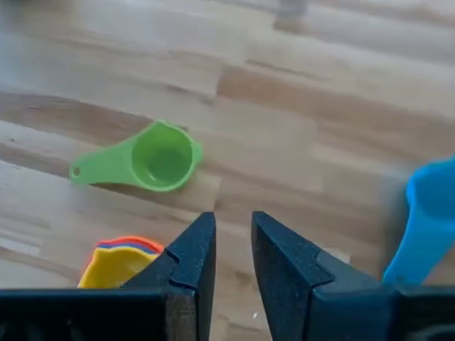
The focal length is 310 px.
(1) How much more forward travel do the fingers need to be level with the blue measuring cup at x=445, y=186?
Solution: 17.0 cm.
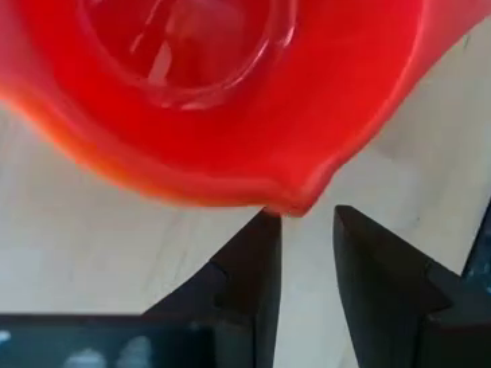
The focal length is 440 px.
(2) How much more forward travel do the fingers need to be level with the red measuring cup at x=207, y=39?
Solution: 2.2 cm.
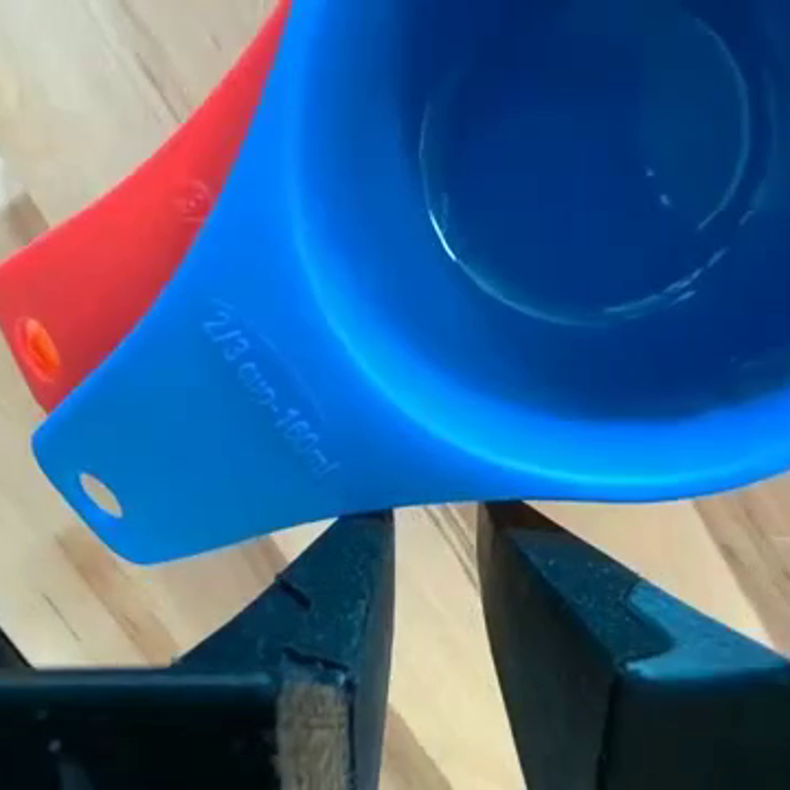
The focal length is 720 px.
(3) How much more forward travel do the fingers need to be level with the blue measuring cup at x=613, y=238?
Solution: 2.8 cm.
